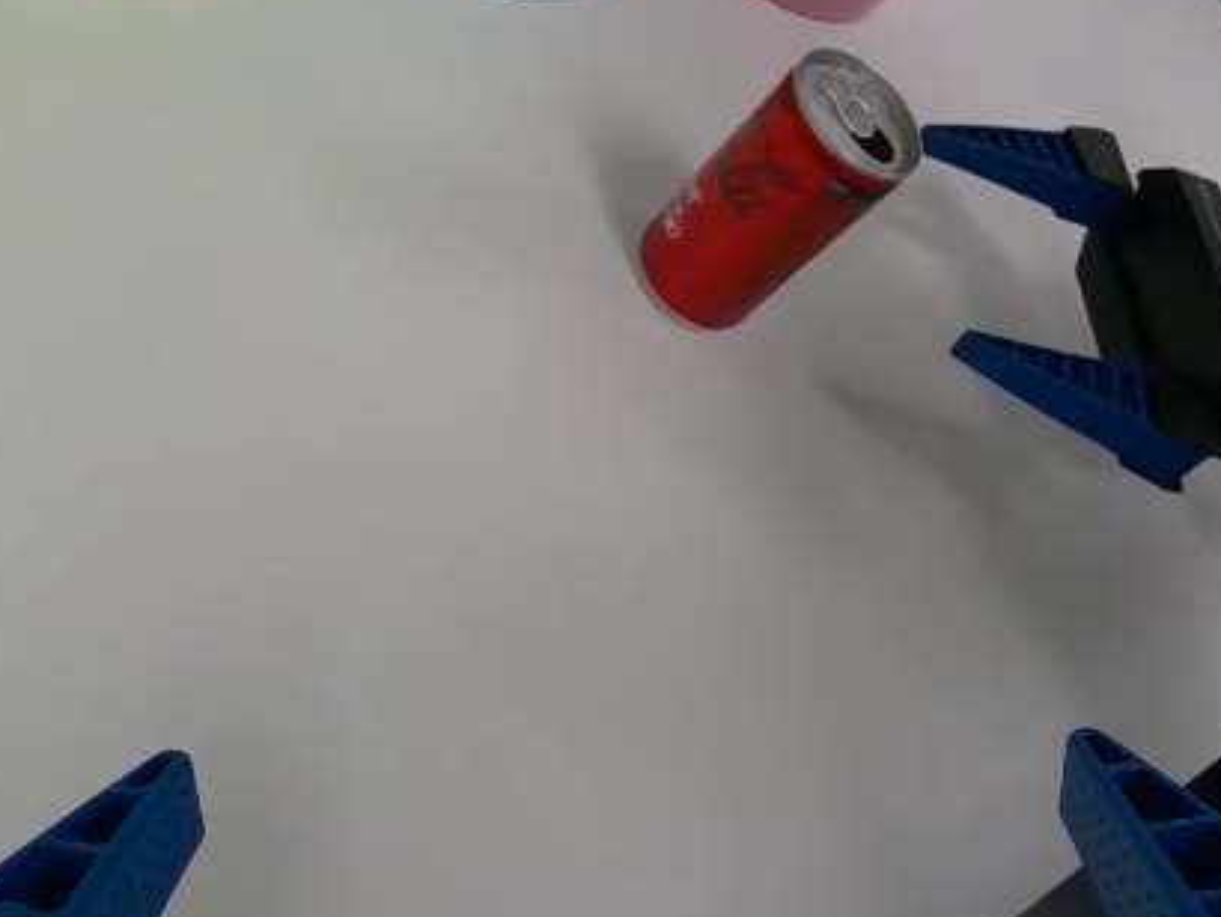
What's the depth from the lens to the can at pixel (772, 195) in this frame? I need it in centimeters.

Estimated at 38.7 cm.

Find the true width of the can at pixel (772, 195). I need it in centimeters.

About 5.0 cm across.

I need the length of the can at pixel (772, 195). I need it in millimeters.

112 mm end to end.

